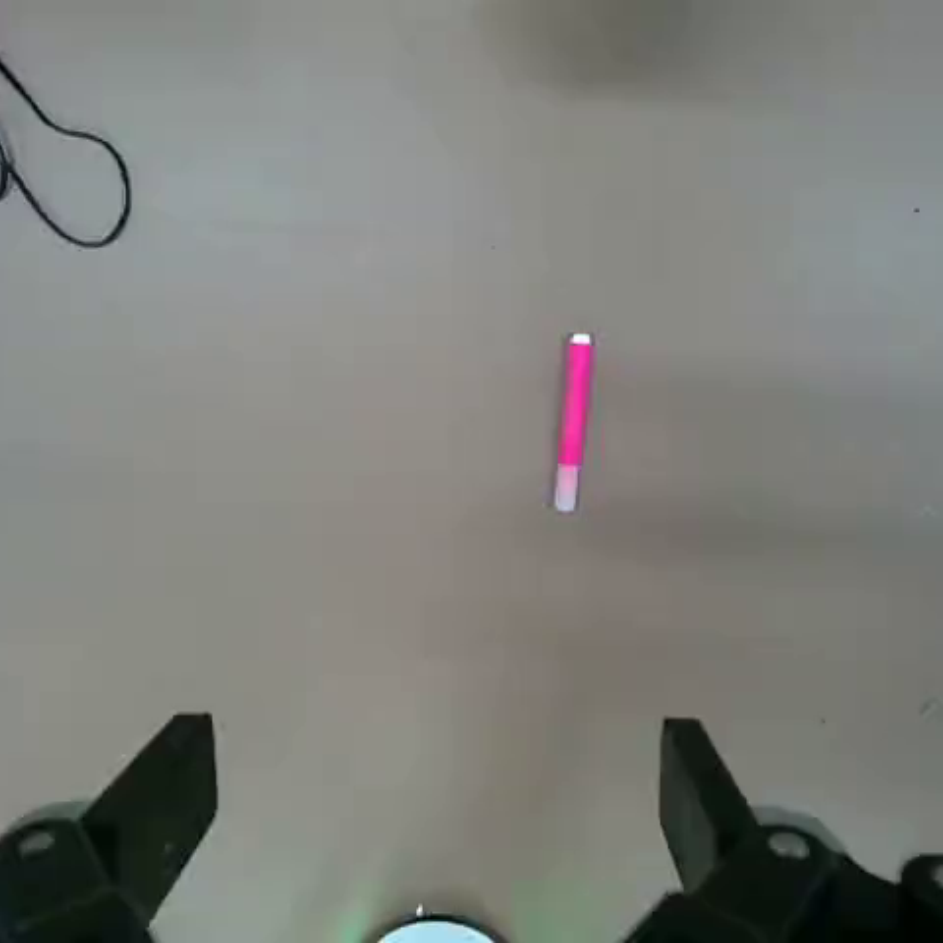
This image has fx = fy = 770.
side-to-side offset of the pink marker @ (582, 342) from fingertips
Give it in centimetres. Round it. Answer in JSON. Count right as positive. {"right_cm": 7}
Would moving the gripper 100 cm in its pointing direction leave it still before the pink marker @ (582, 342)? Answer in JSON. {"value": false}
